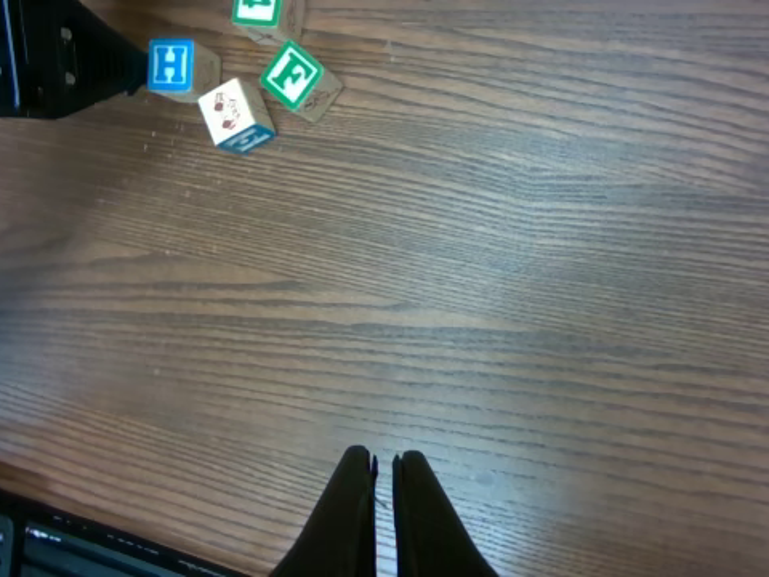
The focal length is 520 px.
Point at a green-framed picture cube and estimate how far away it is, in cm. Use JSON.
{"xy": [297, 79], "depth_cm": 29.1}
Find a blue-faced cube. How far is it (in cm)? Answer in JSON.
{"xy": [183, 63], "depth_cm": 29.9}
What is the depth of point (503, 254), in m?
0.299
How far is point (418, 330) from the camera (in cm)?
31.4
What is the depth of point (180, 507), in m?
0.361
